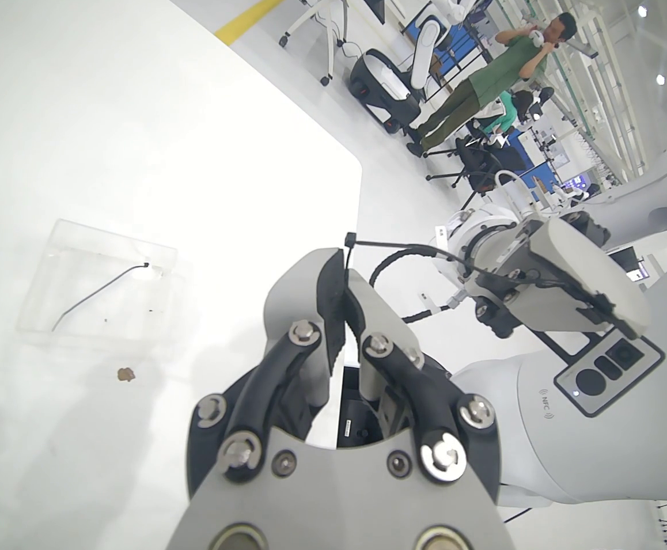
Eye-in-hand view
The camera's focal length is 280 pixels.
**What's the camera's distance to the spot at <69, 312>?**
Close to 0.232 m.

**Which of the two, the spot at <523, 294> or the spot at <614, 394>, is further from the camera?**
The spot at <614, 394>, it's more distant.

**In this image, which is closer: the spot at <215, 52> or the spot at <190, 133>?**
The spot at <190, 133> is nearer the lens.

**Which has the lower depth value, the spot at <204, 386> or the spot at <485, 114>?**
It looks like the spot at <204, 386> is nearer.

